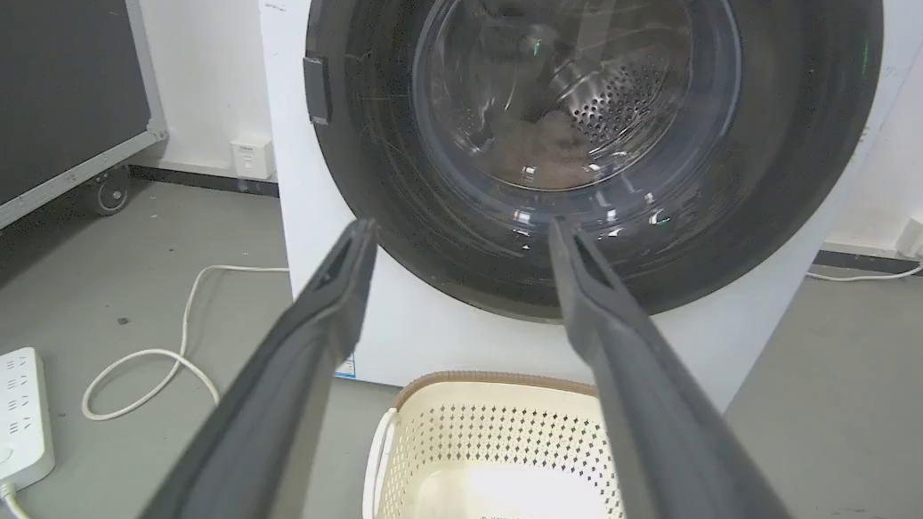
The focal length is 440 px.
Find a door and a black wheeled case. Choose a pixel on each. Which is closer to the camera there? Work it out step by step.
Door: at (789, 71), depth ≈ 35.4 cm
Black wheeled case: at (8, 54), depth ≈ 70.3 cm
Comparison: 35.4 < 70.3
Closer: door
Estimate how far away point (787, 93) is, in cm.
36.1
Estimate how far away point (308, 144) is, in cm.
46.9
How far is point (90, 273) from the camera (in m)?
0.856
